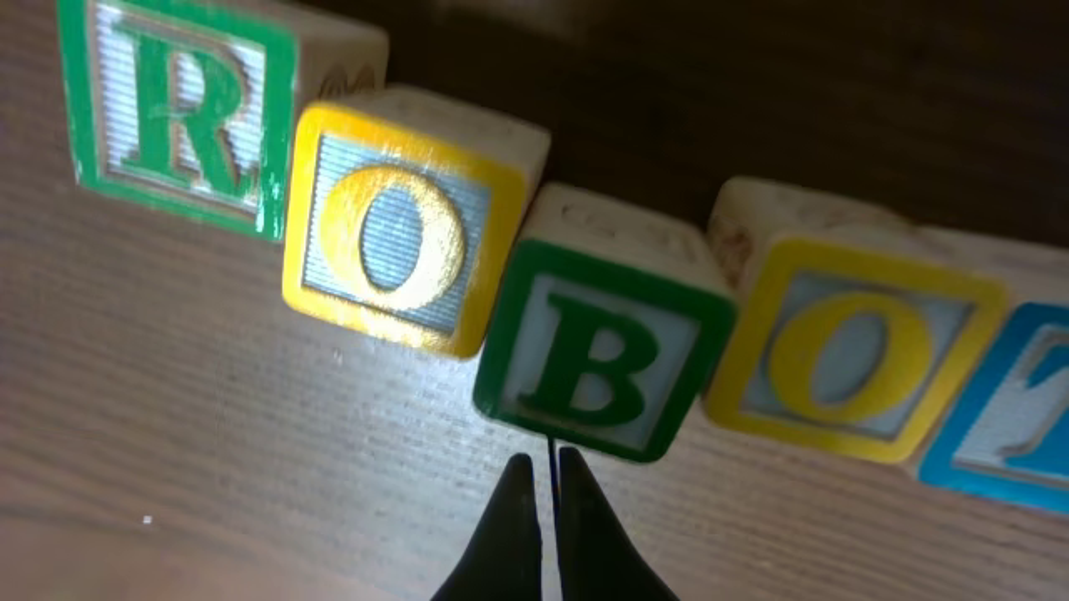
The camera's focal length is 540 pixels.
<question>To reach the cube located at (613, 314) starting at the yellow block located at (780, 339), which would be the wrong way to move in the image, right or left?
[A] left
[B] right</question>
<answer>[B]</answer>
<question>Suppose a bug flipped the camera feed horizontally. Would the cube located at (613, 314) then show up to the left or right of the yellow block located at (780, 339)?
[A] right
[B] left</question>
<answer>[A]</answer>
